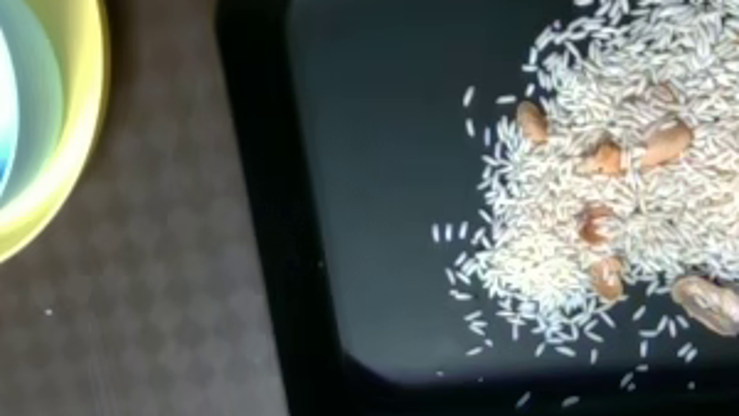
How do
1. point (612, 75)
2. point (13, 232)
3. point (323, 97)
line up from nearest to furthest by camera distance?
point (612, 75)
point (323, 97)
point (13, 232)

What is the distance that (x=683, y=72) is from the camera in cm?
26.3

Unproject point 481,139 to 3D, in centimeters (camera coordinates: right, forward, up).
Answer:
(4.0, 28.3, 2.4)

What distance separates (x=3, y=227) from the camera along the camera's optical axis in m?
0.316

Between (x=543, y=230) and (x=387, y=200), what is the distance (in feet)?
0.188

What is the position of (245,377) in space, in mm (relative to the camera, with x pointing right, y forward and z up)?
(-49, 318, -68)

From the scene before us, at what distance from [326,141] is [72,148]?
9.7cm

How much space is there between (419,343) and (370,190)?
61mm

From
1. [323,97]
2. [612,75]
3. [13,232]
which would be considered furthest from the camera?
[13,232]

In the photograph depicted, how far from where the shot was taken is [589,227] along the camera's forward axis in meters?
0.278

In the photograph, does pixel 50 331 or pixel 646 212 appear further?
pixel 50 331

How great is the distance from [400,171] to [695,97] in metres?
0.104

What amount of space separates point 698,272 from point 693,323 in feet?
0.063

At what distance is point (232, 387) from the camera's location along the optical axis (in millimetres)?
320

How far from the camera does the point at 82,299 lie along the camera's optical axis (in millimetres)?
329

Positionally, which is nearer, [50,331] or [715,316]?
[715,316]

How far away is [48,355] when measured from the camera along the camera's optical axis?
0.337 m

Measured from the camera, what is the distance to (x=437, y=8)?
27.9cm

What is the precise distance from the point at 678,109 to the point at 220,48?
15.3 centimetres

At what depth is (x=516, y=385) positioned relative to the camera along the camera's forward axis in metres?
0.296

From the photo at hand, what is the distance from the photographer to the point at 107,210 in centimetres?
31.9

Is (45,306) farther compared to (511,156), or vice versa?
(45,306)

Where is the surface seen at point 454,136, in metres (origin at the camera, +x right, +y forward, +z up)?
(0.031, 0.285, 0.025)
